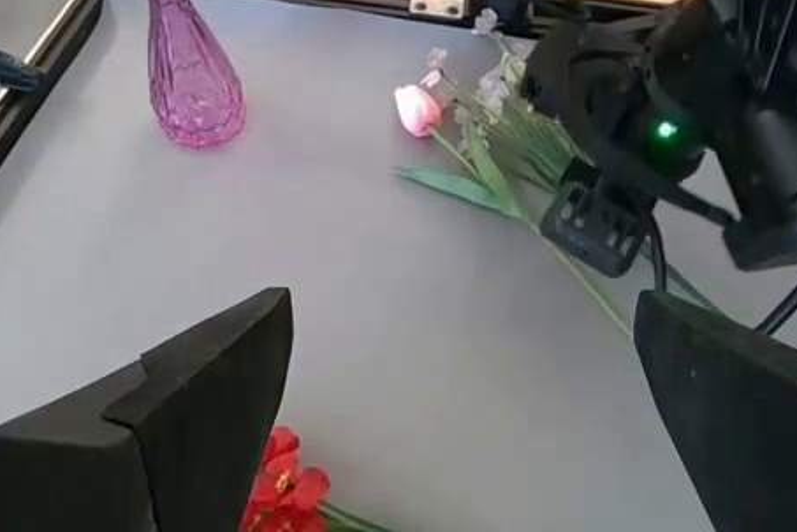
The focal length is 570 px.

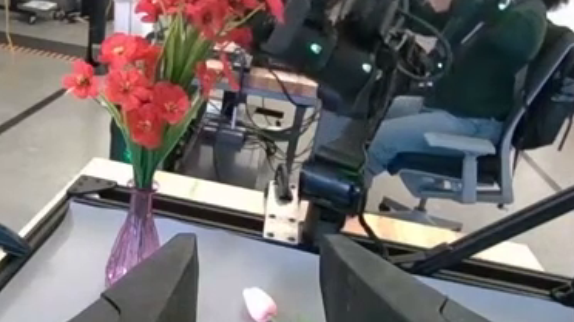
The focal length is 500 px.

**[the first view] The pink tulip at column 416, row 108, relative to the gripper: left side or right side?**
left

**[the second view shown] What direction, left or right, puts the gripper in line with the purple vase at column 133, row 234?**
left

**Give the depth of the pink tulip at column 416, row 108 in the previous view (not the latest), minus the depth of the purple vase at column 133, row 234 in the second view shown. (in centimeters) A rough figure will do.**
-8

